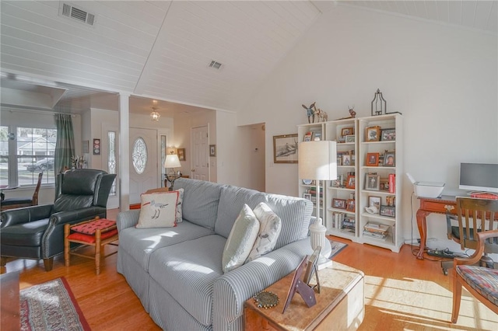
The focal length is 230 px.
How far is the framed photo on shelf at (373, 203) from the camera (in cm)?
333.4
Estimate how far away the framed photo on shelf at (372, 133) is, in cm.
321.9
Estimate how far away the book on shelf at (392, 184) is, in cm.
304.1
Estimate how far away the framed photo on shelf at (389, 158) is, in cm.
311.3
